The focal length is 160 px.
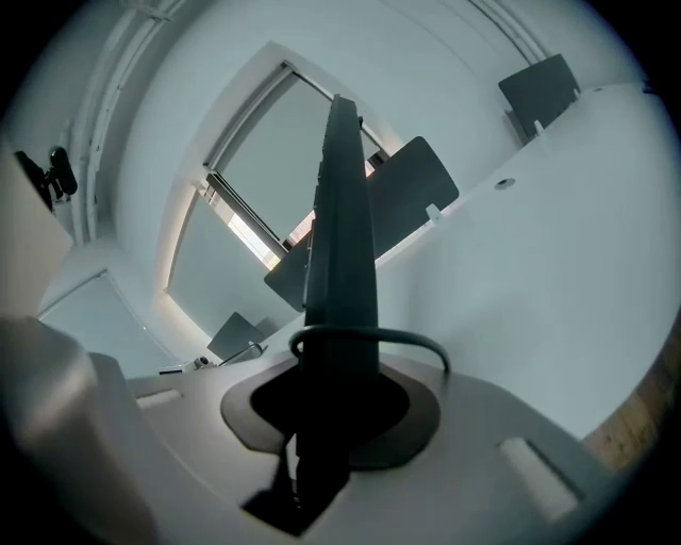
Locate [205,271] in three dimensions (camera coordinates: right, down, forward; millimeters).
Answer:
(-1068, 23, 1071)

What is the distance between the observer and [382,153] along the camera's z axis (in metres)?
0.68

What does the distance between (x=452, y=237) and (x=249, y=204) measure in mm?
1049

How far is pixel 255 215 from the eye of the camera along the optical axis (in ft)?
3.03

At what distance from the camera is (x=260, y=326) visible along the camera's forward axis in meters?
1.18

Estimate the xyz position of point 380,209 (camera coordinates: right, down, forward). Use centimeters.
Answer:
(14.5, -21.4, 54.5)

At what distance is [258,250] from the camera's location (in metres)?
0.97

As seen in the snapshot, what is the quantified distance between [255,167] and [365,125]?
0.64 metres

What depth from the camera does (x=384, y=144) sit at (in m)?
0.59

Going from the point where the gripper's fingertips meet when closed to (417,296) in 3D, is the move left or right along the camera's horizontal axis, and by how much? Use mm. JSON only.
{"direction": "right", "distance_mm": 166}

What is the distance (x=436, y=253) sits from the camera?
367 mm

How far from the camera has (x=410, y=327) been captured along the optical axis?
0.855 feet

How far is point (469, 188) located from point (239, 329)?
1.60 metres

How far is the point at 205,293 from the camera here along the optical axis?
116.5 centimetres

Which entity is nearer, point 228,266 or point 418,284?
point 418,284

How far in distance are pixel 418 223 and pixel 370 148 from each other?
0.46 meters

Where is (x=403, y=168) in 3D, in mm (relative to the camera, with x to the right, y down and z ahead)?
(216, -340, 472)

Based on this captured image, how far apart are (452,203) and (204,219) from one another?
1406 millimetres

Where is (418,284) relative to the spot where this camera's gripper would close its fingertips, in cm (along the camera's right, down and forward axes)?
(18.0, -1.9, 22.6)

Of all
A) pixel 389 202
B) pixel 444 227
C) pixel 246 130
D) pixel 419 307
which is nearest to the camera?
pixel 419 307

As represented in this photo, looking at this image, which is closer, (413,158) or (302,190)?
(413,158)

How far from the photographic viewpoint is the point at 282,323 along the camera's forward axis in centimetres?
112.2

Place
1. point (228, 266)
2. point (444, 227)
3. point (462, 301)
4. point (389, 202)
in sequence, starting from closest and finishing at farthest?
point (462, 301), point (444, 227), point (389, 202), point (228, 266)

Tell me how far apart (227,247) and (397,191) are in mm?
1061

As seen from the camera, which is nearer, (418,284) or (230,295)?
(418,284)

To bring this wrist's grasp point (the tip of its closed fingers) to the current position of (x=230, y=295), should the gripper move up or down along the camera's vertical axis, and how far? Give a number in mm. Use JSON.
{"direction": "down", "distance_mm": 152}

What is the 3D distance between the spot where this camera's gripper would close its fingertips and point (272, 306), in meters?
1.09
